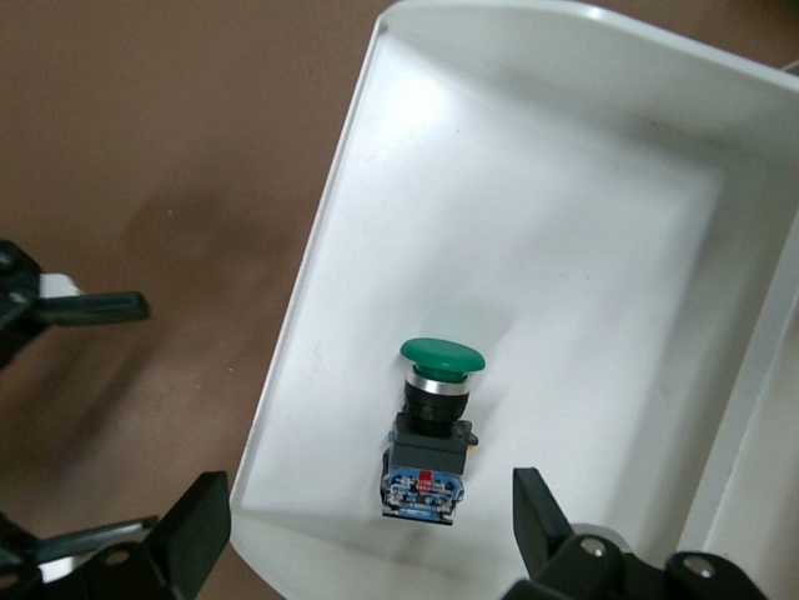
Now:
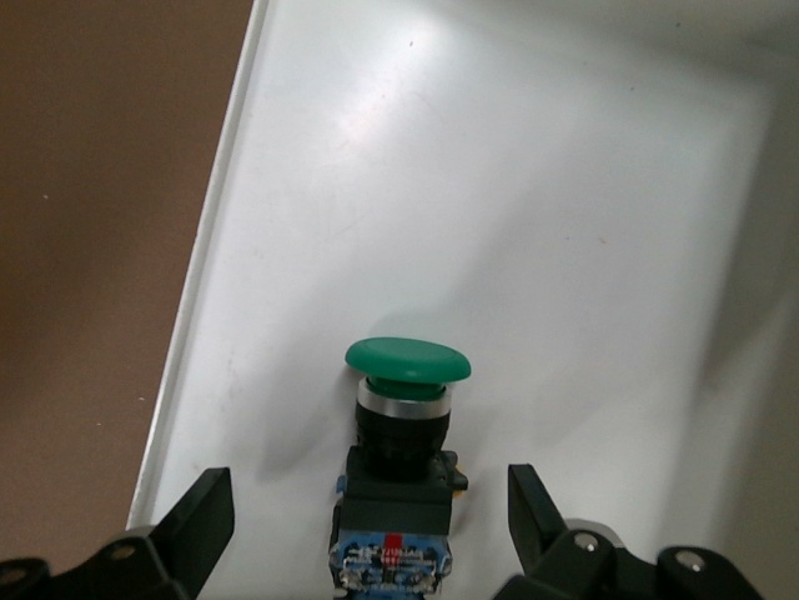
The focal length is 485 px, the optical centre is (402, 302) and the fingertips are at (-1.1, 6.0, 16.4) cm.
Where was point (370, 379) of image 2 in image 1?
[416, 366]
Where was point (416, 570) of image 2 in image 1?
[439, 496]
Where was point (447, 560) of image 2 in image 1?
[460, 491]
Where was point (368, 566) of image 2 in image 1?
[408, 491]
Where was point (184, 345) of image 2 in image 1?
[287, 334]
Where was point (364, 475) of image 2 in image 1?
[408, 430]
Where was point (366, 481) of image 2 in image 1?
[409, 434]
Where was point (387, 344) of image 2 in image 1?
[429, 343]
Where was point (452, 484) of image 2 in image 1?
[467, 441]
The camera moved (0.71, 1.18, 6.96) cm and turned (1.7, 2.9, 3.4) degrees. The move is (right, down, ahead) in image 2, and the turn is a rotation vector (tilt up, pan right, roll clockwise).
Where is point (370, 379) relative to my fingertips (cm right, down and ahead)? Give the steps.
Match in image 1: (416, 366)
Lens distortion: small
Without the rotation = (416, 366) rotated by (-1.7, -2.9, -3.4) degrees = (396, 380)
Shift in x = 396 - 370 = 26 px
Pixels from centre = 396 - 402 = -6 px
Depth = (focal length · move right - pixels from centre · move ahead) / shift = (485 · 0.71 - (-6) · 6.96) / 26 = (344.35 - (-41.76)) / 26 = 386.11 / 26 = 14.9 cm
Right of the camera = (x - centre x) · depth / focal length = (370 - 402) · 14.9 / 485 = -1.0 cm
Down from the camera = (y - centre y) · depth / focal length = (379 - 302) · 14.9 / 485 = 2.4 cm
Offset = (right, down, depth) - fingertips = (-1.0, 2.4, 14.9) - (-1.1, 6.0, 16.4) = (0.1, -3.6, -1.5) cm
Is that point where the fingertips would close? no
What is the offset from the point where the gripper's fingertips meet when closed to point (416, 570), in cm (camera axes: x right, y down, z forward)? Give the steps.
Match in image 1: (439, 496)
Lens distortion: small
Without the rotation = (439, 496) rotated by (-1.7, -2.9, -3.4) degrees = (427, 510)
Shift in y = 510 - 570 = -60 px
Pixels from centre = 510 - 302 = 208 px
Depth = (focal length · move down - pixels from centre · move ahead) / shift = (485 · 1.18 - 208 · 6.96) / (-60) = (572.3 - 1447.68) / (-60) = -875.38 / (-60) = 14.6 cm
Right of the camera = (x - centre x) · depth / focal length = (416 - 402) · 14.6 / 485 = 0.4 cm
Down from the camera = (y - centre y) · depth / focal length = (570 - 302) · 14.6 / 485 = 8.1 cm
Offset = (right, down, depth) - fingertips = (0.4, 8.1, 14.6) - (-1.1, 6.0, 16.4) = (1.5, 2.1, -1.8) cm
Is that point where the fingertips would close? no
